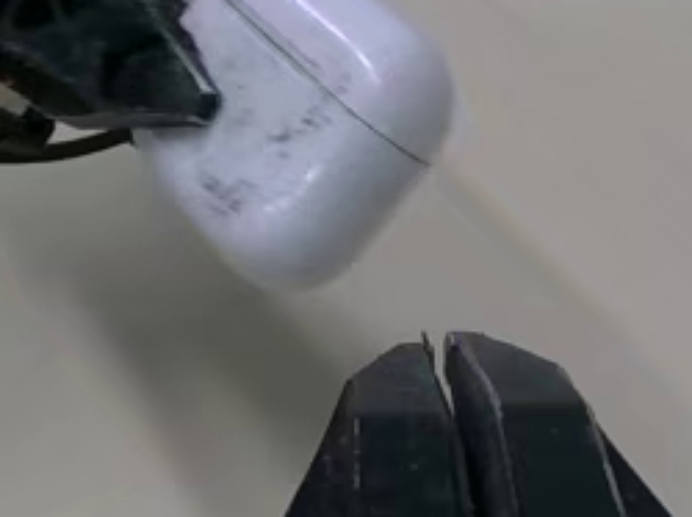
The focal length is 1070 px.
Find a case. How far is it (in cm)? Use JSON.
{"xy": [311, 139], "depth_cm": 15.0}
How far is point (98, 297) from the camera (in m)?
0.344
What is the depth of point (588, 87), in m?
0.401
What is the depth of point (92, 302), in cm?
34.2
